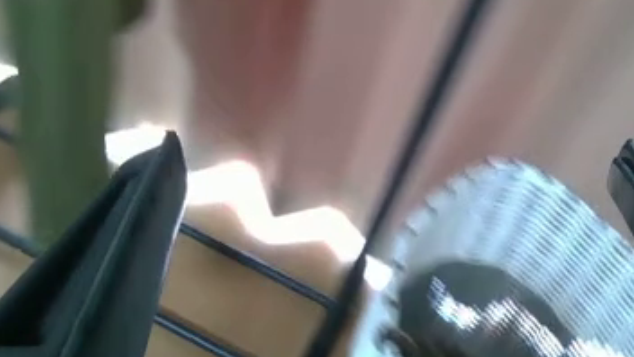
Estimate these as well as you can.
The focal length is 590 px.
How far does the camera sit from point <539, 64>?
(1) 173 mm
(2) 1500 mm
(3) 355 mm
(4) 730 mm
4
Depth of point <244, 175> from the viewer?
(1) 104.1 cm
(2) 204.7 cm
1
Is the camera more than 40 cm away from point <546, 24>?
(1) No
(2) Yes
2
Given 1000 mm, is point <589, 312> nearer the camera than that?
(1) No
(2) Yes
2
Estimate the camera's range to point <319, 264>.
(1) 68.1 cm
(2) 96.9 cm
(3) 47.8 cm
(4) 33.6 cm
2
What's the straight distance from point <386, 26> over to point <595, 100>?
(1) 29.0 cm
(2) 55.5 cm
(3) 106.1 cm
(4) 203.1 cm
1
